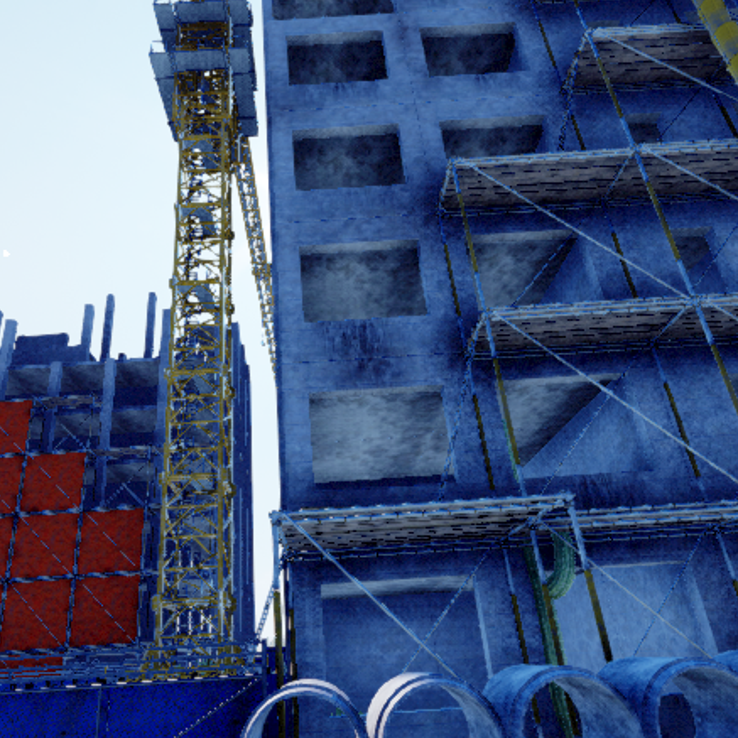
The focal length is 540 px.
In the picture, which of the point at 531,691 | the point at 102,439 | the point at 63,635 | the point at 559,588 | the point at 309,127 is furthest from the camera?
the point at 102,439

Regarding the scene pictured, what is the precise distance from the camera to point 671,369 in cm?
1247

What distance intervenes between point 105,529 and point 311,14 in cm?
2802

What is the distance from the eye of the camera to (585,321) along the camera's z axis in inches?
452

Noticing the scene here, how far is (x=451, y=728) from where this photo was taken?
8645 millimetres

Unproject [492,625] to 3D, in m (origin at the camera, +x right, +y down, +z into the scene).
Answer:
(2.20, 4.66, 9.53)

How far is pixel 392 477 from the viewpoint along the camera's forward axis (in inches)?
746

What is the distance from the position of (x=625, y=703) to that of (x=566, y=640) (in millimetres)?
12948

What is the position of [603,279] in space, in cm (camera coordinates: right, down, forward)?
(538, -197, 1356)

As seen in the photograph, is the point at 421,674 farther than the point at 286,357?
No

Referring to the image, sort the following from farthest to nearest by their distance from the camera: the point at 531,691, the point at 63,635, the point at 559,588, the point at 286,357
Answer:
the point at 63,635 > the point at 286,357 > the point at 559,588 > the point at 531,691

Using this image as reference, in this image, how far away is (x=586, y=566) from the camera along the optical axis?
7007 mm

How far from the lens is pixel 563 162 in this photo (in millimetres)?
13243

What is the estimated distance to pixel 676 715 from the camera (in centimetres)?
907

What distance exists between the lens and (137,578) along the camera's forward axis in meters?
29.3

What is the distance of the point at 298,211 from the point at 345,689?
45.5ft

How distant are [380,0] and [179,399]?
17746 mm

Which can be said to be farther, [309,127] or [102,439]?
[102,439]

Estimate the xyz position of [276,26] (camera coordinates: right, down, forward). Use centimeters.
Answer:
(-295, -1027, 1759)

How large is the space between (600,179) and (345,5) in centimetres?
1310

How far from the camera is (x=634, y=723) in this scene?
485cm

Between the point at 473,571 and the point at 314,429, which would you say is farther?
the point at 314,429

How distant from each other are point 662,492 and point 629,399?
217 cm
